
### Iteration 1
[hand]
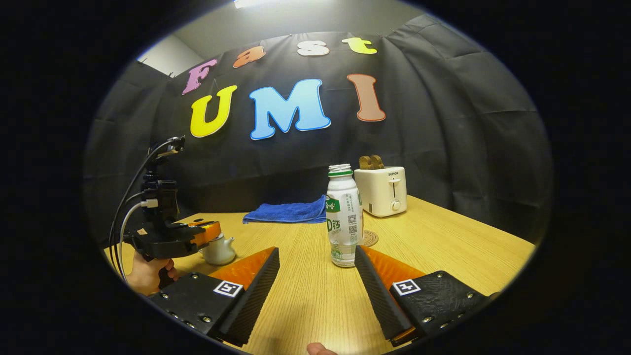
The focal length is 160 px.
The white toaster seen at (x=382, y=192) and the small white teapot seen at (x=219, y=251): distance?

0.445 m

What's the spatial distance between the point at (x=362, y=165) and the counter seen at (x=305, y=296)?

0.485 m

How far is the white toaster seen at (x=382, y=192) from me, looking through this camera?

0.424 m


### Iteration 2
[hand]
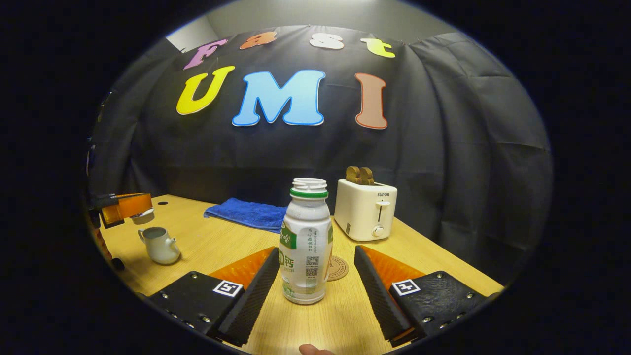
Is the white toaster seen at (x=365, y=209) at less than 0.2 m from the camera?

No

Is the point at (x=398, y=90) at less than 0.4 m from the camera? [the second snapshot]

No


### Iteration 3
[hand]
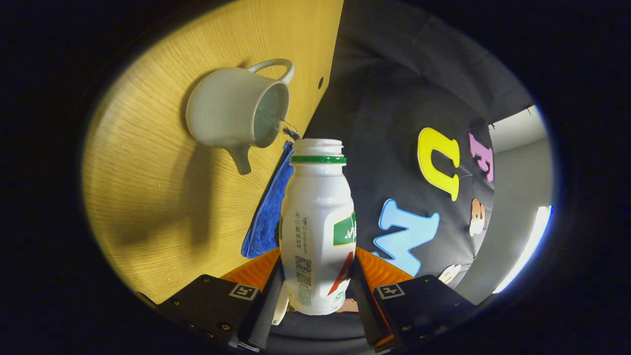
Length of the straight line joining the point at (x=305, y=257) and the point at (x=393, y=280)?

0.060 m

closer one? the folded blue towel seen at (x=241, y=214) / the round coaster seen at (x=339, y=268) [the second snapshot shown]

The round coaster

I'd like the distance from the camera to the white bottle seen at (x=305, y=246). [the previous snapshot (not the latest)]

0.137 m

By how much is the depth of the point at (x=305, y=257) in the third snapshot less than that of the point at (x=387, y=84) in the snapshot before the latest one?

0.463 m

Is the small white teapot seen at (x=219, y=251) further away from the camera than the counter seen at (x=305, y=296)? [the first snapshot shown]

Yes

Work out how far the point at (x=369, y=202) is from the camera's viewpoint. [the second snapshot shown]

0.345 m

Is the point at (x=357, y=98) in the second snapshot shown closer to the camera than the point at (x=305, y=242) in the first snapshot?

No

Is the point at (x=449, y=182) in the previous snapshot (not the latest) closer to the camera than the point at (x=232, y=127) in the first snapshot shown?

Yes

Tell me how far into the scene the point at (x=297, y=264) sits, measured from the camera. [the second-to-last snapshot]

0.138 m

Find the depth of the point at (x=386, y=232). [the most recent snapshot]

0.475 m

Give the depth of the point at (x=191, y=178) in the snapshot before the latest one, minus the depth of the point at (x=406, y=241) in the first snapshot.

0.269 m

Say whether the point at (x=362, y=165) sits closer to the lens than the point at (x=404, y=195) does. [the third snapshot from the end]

No

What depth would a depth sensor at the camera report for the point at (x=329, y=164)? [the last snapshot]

0.090 m

